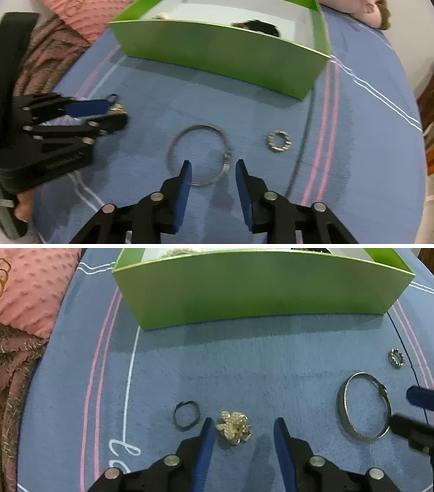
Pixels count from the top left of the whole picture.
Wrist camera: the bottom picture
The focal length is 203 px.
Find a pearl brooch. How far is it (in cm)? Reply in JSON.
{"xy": [233, 426], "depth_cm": 12.9}
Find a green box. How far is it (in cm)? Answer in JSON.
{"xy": [262, 287], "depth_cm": 14.5}
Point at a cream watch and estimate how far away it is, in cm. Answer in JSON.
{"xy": [184, 249], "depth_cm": 15.9}
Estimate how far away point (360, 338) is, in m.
0.18
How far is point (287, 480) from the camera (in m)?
0.08
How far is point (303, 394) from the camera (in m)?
0.15
